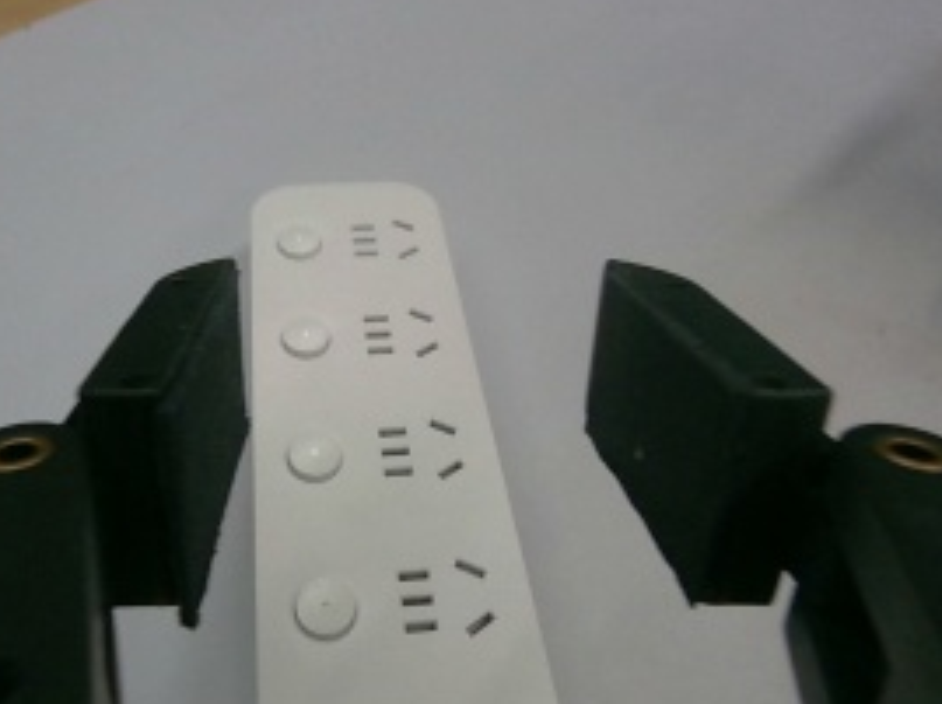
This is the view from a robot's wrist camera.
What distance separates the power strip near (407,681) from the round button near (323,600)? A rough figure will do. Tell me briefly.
About 0.03 meters.
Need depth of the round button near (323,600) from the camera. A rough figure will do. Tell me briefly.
About 0.18 meters from the camera.
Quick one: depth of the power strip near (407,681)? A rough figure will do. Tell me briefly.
It's roughly 0.17 meters from the lens.
